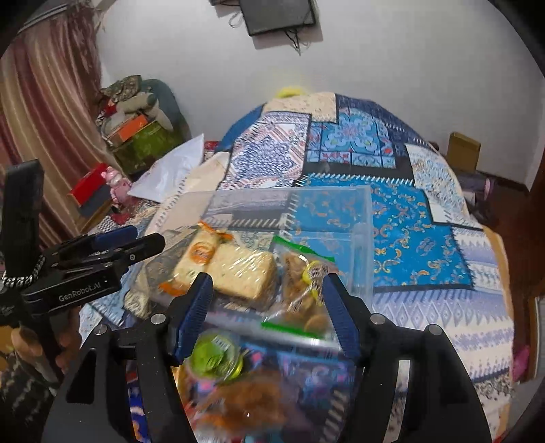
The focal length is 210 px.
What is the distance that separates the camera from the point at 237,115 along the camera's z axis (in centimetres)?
134.9

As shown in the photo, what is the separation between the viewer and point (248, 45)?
3.047 feet

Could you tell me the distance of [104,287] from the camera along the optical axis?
0.101m

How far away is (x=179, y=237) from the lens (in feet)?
1.153

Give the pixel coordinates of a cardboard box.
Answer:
(463, 150)

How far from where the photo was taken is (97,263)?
0.114 m

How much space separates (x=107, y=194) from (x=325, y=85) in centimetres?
139.0

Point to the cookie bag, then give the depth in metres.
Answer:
(301, 290), 0.171 metres

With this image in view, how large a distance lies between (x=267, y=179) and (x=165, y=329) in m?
0.342

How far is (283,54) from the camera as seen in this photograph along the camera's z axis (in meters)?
0.929

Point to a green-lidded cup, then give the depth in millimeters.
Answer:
(215, 354), 162 millimeters

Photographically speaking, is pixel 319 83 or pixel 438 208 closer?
pixel 438 208

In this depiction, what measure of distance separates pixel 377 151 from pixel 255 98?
44.33 inches

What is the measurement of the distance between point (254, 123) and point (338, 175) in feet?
0.868

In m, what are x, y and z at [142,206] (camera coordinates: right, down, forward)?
(-0.523, -0.083, 0.783)

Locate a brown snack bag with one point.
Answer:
(252, 399)

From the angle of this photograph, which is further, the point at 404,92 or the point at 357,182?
the point at 404,92

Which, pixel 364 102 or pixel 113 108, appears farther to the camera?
pixel 113 108

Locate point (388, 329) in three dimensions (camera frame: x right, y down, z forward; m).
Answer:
(0.047, 0.040, 0.064)

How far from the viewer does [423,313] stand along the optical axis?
0.157m

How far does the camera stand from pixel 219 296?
23.7 centimetres
